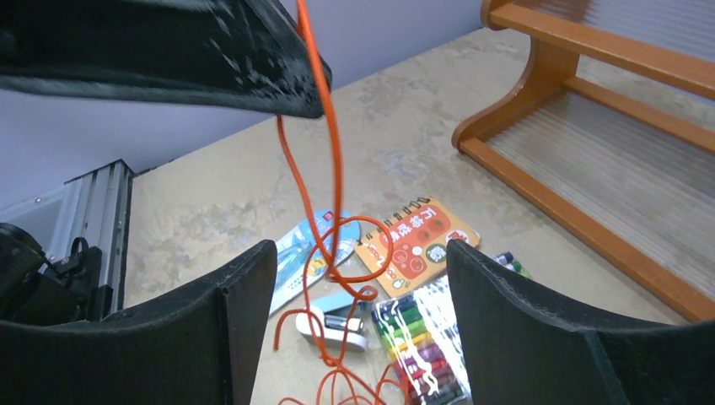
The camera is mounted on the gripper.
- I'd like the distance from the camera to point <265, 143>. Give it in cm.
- about 55.8 cm
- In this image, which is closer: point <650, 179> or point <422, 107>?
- point <650, 179>
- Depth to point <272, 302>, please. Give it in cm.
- about 36.8 cm
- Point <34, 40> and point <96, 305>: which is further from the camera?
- point <96, 305>
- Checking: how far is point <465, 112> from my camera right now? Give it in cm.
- about 49.9 cm
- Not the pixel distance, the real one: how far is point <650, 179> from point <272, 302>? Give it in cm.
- about 40.1 cm
